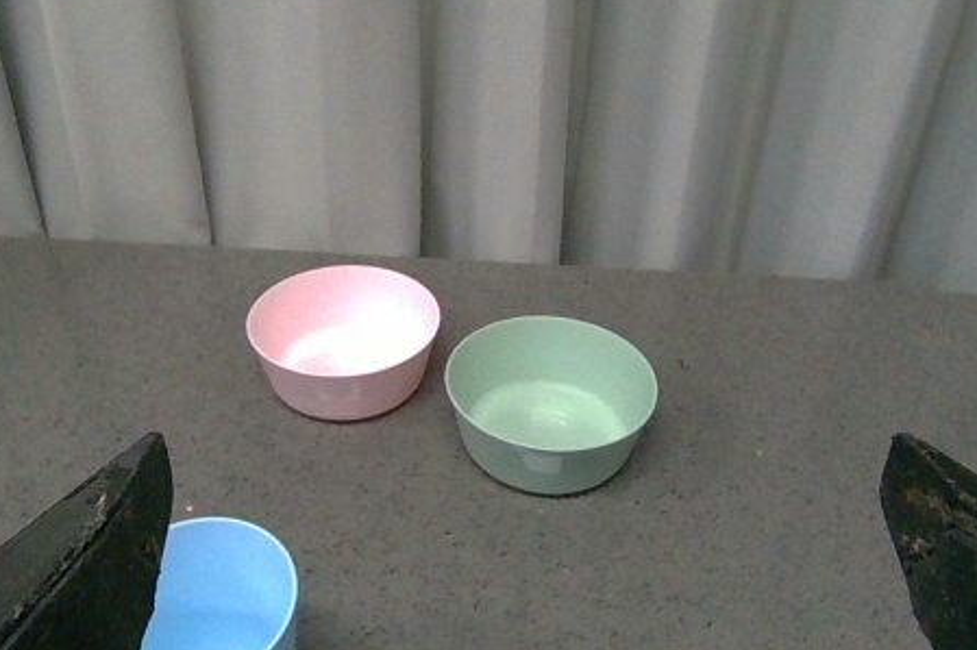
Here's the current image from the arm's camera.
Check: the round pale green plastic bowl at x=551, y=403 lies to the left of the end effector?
No

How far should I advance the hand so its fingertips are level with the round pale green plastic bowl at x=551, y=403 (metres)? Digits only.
0.342

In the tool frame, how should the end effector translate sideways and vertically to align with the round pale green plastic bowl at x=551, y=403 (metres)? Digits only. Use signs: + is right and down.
[0.060, 0.271]

